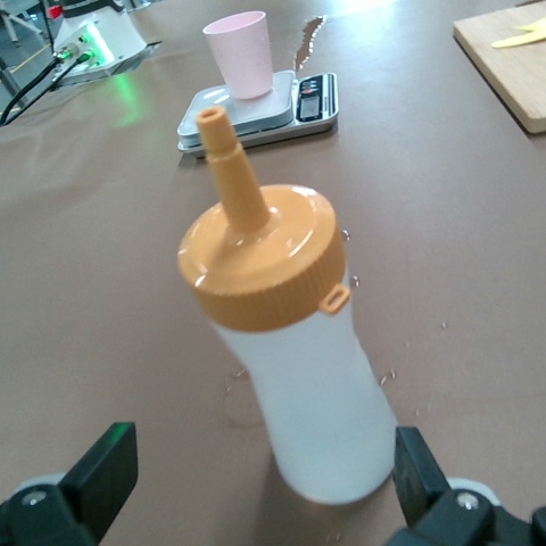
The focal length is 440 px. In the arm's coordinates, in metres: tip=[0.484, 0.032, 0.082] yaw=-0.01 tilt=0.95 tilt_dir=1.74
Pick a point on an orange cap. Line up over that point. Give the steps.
Orange cap: at (264, 256)
Spot straight below the gripper: (320, 514)
Error right in the picture: about 0.020 m (as if seen from straight overhead; perspective puts the point's pixel left of the landing spot)
Error up in the picture: about 0.018 m
Picture right, in the arm's axes = (cos(yaw), sin(yaw)) = (cos(-0.01), sin(-0.01)) = (1.000, -0.010)
Picture up, in the arm's axes = (-sin(yaw), cos(yaw)) = (0.010, 1.000)
Move = error right * picture right + error up * picture up = 0.020 * (1.000, -0.010) + 0.018 * (0.010, 1.000) = (0.020, 0.018) m
New position = tip + move = (0.484, 0.032) + (0.020, 0.018) = (0.504, 0.050) m
Length of the move = sqrt(0.020^2 + 0.018^2) = 0.027 m
Already lined up (within 0.02 m)? 0.027 >= 0.02, so no
